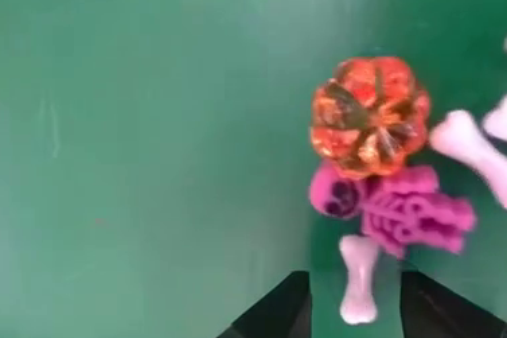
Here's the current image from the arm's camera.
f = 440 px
| the pink skeleton at pixel (402,213) sideways correction | Right: 0.009 m. |
| the pink skeleton at pixel (402,213) above/below tool axis (wrist cam) | Up: 0.023 m. |
| offset from gripper axis to the white bone at pixel (359,280) | Right: 0.001 m, up: 0.002 m. |
